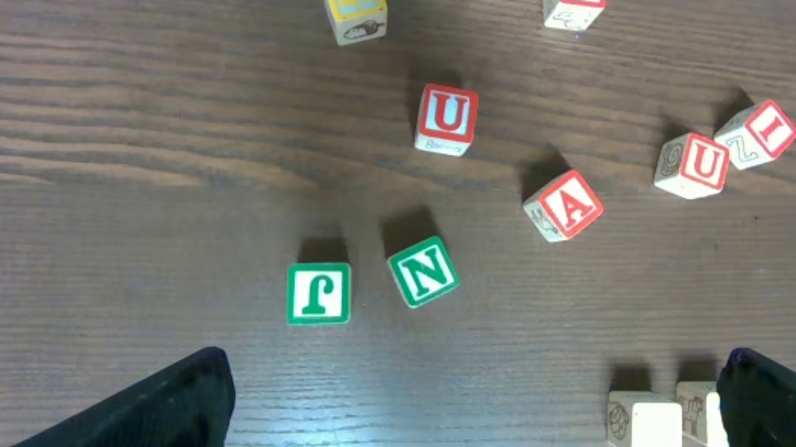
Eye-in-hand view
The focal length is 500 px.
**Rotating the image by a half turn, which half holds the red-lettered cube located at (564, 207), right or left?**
Left

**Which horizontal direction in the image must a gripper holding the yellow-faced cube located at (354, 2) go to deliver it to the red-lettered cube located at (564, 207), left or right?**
Right

